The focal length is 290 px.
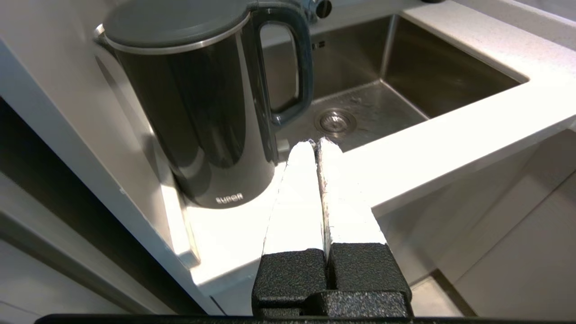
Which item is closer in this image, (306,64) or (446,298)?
(306,64)

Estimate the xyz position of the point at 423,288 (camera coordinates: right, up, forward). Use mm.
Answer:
(514, -461, 1111)

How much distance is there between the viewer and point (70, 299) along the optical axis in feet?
0.65

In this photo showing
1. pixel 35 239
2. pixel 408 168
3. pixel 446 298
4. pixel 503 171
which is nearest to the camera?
pixel 35 239

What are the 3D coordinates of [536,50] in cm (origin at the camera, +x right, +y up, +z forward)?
(52.3, 24.7, 61.4)

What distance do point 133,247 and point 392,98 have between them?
0.80 metres

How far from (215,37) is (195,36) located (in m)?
0.02

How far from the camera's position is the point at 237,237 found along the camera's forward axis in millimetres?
361

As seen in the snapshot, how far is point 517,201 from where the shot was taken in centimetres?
68.6

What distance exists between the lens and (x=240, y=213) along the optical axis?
1.262ft

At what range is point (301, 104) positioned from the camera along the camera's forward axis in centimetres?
36.1

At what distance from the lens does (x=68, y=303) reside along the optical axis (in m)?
0.19

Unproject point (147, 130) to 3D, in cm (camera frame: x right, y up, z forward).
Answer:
(-18.8, 4.9, 38.9)

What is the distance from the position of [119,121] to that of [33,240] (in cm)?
13.1

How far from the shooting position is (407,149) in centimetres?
44.5

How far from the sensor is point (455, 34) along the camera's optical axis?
26.67 inches

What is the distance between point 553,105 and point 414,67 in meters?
0.36

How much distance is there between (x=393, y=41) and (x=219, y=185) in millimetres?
724

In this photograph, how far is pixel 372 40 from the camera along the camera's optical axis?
2.687 ft

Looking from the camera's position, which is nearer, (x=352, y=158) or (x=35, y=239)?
(x=35, y=239)

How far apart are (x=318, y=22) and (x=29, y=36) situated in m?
0.71

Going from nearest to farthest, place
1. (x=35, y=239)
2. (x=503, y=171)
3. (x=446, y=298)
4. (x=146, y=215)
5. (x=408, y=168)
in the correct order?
(x=35, y=239), (x=146, y=215), (x=408, y=168), (x=503, y=171), (x=446, y=298)

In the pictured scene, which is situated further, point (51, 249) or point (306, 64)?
point (306, 64)
